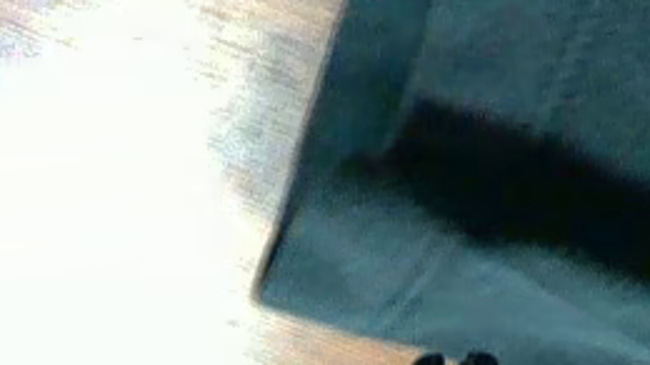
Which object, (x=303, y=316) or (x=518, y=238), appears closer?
(x=518, y=238)

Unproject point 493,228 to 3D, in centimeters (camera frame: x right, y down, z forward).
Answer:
(2.9, 0.8, 14.0)

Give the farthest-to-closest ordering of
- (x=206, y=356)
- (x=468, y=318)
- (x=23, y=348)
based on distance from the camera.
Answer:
(x=23, y=348)
(x=206, y=356)
(x=468, y=318)

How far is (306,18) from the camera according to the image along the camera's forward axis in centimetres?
13.4

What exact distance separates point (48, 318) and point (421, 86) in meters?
0.118

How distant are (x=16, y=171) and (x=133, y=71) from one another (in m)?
0.044

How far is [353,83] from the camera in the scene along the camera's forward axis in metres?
0.137

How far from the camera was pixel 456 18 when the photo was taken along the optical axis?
0.123 meters

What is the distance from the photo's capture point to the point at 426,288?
0.153m

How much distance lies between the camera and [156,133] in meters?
0.161

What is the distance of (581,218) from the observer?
13.4cm

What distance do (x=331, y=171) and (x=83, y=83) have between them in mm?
51

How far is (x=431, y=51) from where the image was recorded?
5.04 inches

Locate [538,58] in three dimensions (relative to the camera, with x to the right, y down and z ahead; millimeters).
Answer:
(33, -19, 122)

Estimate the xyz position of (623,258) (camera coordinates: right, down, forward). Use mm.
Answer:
(50, 13, 133)

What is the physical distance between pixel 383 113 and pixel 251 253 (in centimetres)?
4.6

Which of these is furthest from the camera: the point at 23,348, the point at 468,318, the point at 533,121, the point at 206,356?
the point at 23,348

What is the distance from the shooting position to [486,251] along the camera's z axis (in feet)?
0.463

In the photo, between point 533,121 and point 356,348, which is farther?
point 356,348

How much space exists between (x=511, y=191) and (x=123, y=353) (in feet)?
0.355

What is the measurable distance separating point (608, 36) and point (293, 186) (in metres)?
0.065

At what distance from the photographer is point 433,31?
0.126m
